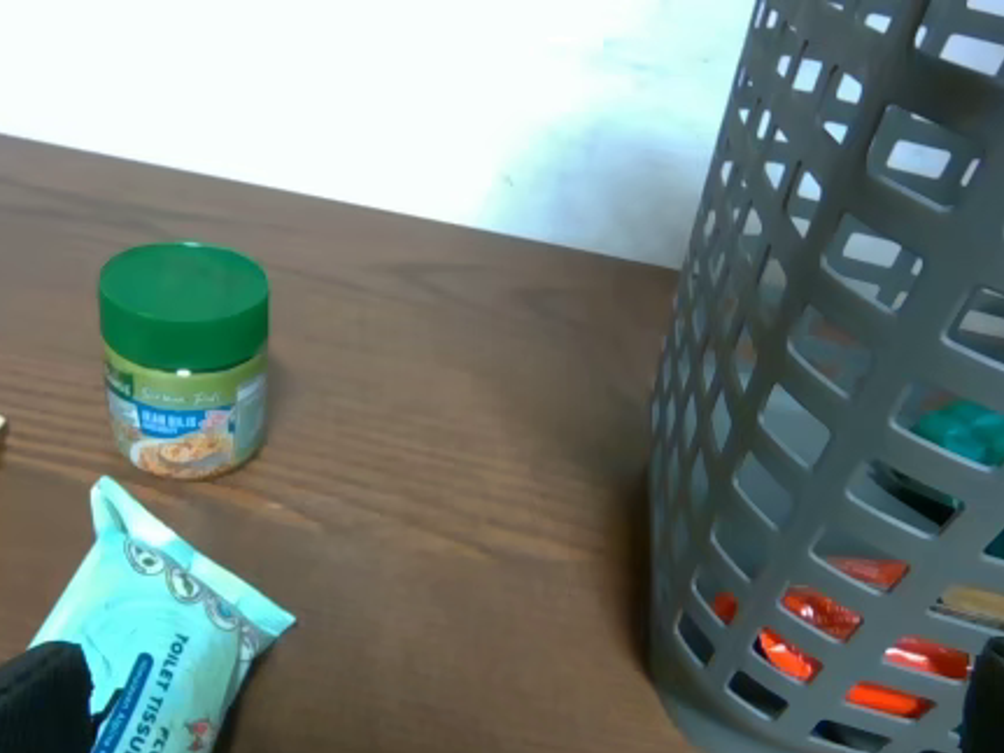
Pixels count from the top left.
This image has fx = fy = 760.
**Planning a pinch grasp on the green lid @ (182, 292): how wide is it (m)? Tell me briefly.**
About 0.062 m.

